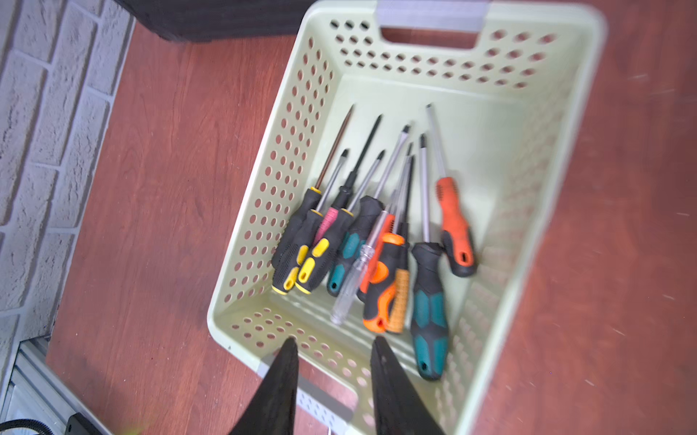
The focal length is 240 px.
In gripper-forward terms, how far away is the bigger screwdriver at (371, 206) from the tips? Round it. 6 inches
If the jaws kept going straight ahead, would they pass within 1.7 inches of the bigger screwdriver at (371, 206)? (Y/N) Y
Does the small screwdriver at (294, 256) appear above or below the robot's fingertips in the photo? above
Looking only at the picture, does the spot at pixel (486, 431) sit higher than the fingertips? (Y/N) N
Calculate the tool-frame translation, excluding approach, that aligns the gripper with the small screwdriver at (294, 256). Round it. left by 2 inches and down by 2 inches
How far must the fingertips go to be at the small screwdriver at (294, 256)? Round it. 6 inches
